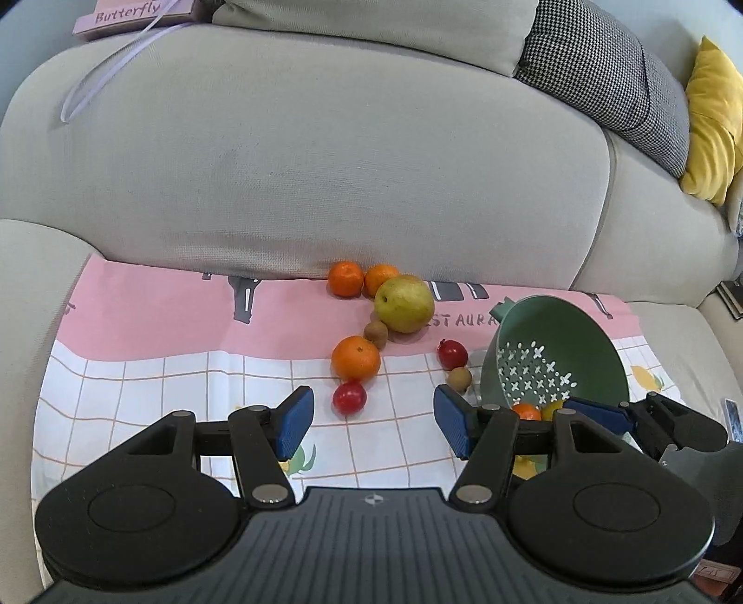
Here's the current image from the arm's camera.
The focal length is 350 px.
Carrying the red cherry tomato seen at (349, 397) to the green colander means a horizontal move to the right in the frame.
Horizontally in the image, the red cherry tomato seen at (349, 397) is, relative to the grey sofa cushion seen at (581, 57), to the left.
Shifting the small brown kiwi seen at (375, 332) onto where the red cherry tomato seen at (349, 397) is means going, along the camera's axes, 2.3 cm left, 5.5 cm down and 5.4 cm back.
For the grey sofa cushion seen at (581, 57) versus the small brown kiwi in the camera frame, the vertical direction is up.
